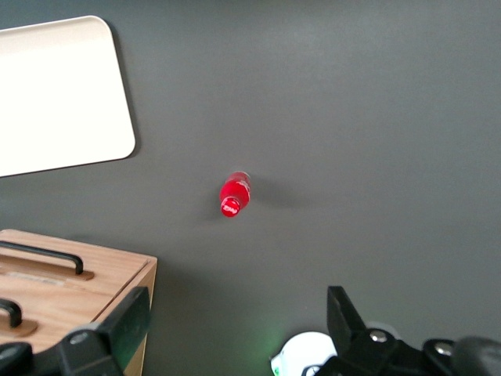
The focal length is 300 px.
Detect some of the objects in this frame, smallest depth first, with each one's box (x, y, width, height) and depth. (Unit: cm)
wooden drawer box: [0, 230, 157, 146]; 44.7 cm
red bottle: [219, 172, 31, 46]; 49.1 cm
white tray: [0, 16, 135, 160]; 59.1 cm

